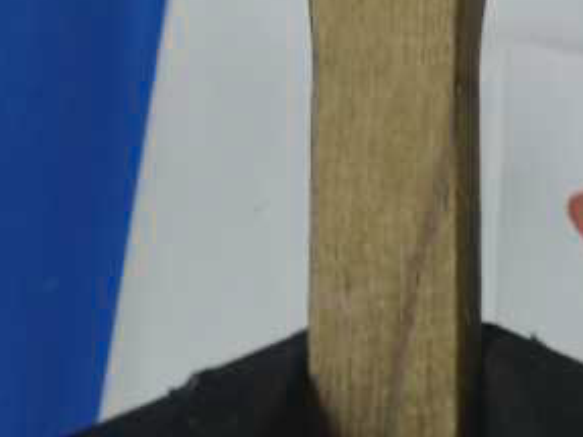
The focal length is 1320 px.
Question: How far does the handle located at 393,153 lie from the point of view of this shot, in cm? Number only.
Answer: 12.8

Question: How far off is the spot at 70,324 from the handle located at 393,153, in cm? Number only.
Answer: 18.5

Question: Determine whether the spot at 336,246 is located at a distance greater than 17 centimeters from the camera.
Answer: No

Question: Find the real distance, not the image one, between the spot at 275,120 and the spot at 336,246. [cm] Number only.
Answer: 20.4

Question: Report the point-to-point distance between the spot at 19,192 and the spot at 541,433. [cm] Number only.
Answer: 23.3

